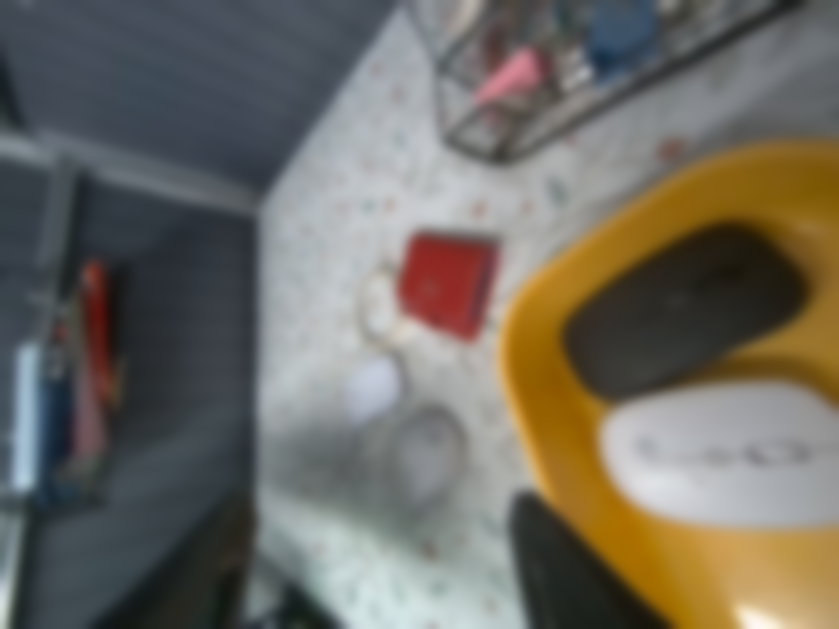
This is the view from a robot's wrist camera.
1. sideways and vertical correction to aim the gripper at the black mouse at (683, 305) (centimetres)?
Right 14.9 cm; up 0.9 cm
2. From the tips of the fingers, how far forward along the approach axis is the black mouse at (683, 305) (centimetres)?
9.8 cm
